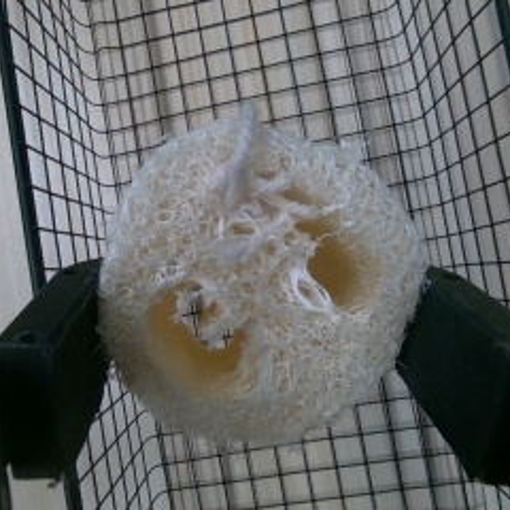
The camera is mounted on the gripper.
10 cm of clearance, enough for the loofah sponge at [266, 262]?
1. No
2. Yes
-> 2
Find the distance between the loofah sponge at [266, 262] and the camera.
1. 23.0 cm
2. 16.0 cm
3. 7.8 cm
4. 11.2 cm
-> 3
